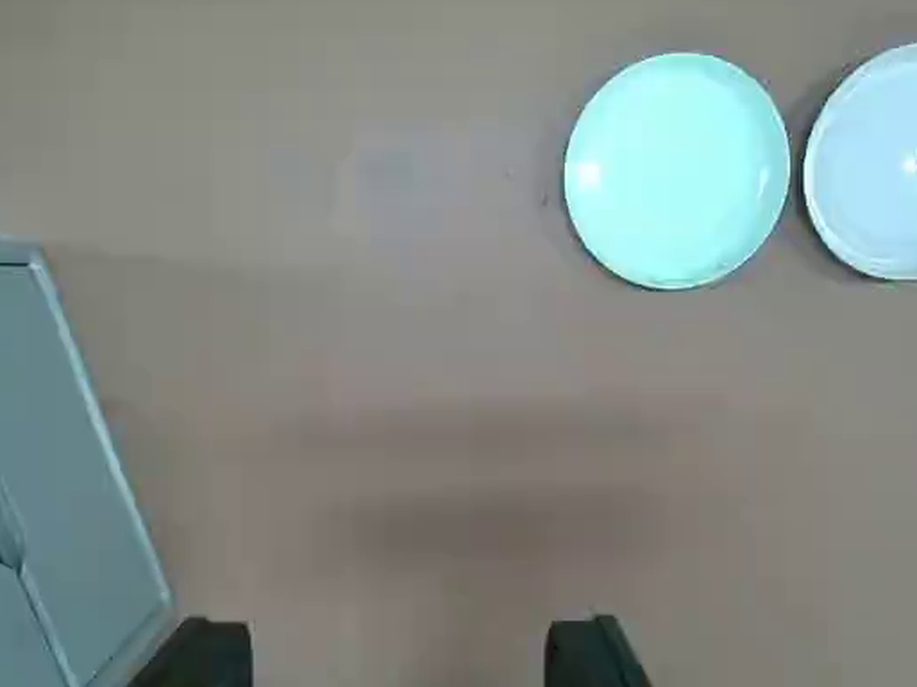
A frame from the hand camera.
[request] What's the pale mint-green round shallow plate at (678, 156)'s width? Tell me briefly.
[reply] I'd put it at 18.5 cm.
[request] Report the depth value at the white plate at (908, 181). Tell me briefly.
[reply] Roughly 57.8 cm from the viewpoint.
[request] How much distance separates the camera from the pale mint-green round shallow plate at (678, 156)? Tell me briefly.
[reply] Maybe 57.4 cm.
